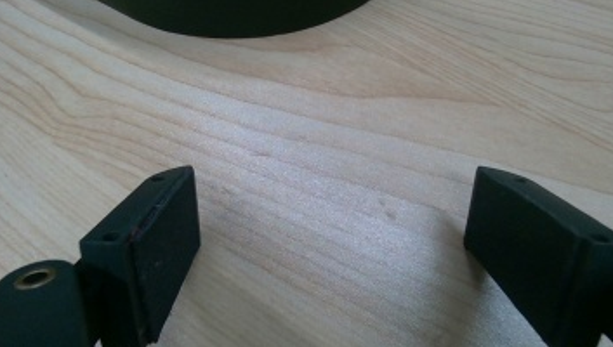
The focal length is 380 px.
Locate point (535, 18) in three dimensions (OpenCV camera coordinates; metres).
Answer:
(0.088, -0.060, 0.146)

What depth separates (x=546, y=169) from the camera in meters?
0.11

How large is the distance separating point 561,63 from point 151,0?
146mm

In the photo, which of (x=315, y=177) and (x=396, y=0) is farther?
(x=396, y=0)

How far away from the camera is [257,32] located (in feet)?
0.45

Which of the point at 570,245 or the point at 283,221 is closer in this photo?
the point at 570,245

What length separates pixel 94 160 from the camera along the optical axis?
11.5cm

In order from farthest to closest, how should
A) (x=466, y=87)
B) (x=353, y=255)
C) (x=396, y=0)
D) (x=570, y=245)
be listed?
(x=396, y=0)
(x=466, y=87)
(x=353, y=255)
(x=570, y=245)

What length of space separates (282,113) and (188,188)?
5.0 cm

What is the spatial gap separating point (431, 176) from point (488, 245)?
0.03 m

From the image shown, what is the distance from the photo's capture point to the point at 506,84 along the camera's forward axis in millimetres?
130

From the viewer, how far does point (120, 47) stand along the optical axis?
0.14 metres

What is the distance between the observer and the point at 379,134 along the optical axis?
120mm

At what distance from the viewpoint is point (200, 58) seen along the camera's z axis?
13.5 cm

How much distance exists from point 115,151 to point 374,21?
0.10m

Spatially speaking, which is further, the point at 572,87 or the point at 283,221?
the point at 572,87

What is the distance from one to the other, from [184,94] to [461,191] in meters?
0.09

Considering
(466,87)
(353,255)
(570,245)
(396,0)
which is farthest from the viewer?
(396,0)

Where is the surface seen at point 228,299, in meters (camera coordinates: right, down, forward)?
(-0.020, 0.032, 0.096)

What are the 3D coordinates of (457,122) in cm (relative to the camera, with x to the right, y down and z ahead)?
(4.9, -1.7, 12.2)

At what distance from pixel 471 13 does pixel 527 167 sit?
6.9cm

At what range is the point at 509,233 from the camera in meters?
0.07

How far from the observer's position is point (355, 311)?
9.5 cm
